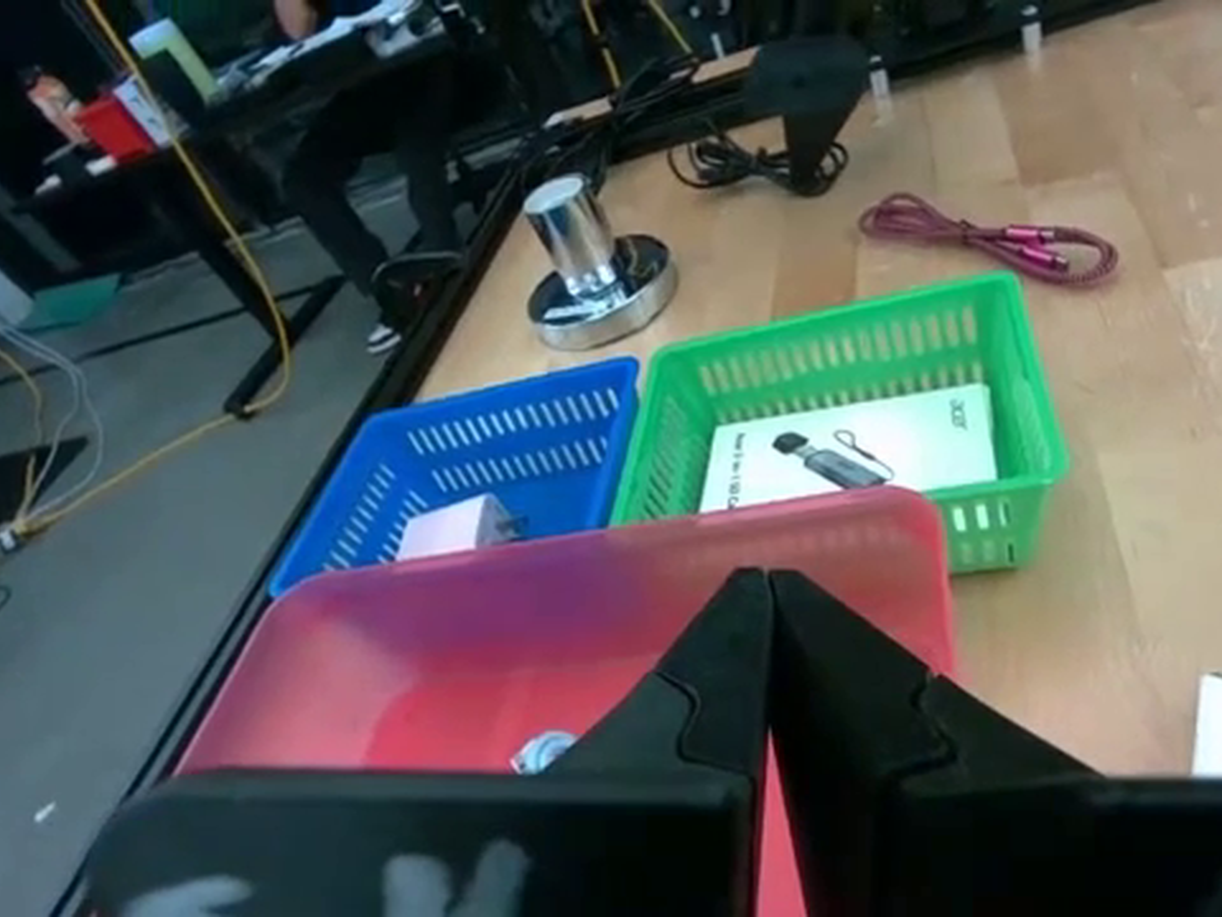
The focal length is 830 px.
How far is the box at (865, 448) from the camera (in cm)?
33.5
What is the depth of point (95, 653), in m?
2.188
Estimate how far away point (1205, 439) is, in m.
0.299
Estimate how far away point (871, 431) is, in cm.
33.8
